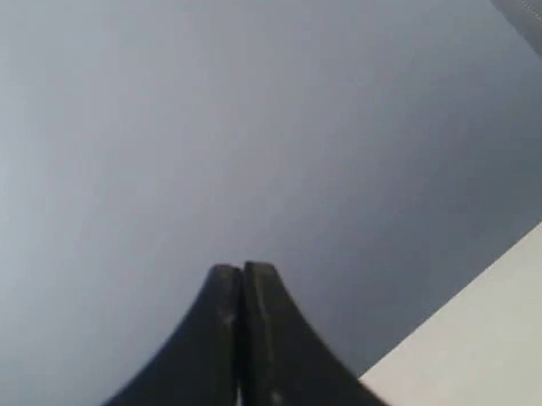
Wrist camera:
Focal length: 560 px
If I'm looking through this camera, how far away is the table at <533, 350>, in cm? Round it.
53 cm
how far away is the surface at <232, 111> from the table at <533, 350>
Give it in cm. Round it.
55 cm
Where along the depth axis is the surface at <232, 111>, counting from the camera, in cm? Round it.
91 cm
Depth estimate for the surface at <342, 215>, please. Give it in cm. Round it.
95 cm
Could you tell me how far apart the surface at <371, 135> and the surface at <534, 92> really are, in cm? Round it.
28 cm
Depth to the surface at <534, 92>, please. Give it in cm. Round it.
96 cm
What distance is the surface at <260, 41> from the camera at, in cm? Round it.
90 cm
